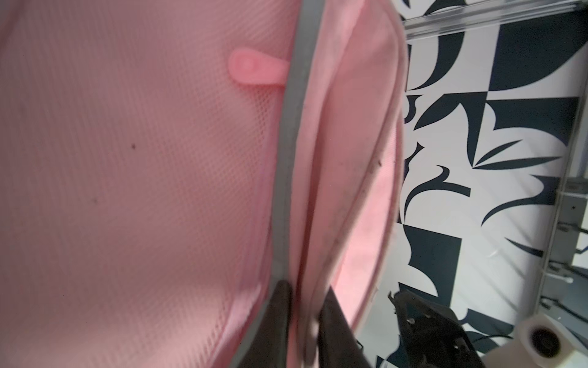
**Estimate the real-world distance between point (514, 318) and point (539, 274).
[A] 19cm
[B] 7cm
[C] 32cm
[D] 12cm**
D

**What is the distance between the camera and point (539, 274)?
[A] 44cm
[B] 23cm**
A

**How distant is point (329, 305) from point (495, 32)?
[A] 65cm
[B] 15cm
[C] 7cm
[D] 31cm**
A

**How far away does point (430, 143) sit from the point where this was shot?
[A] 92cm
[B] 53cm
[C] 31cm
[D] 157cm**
B

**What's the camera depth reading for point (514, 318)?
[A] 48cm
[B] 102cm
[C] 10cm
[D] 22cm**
A

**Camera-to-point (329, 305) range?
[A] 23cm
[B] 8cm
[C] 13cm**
B

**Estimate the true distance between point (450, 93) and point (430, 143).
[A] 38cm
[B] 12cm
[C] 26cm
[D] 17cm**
B

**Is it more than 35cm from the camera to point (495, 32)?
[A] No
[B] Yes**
B

